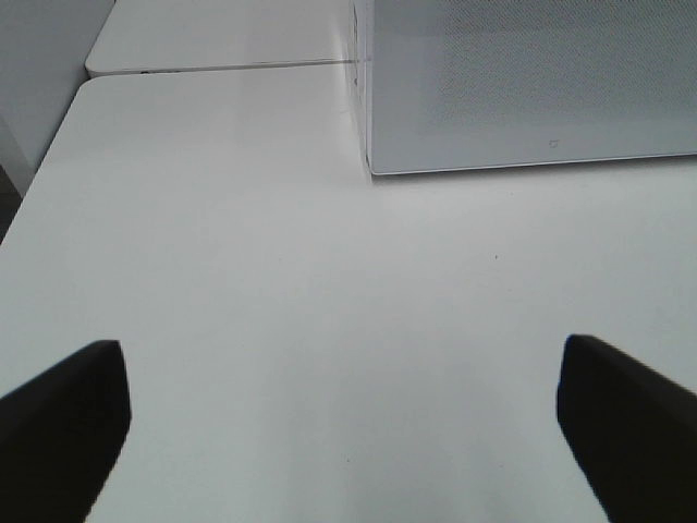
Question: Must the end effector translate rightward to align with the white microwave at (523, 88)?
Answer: yes

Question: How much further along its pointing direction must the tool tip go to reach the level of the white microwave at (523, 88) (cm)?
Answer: roughly 36.8 cm

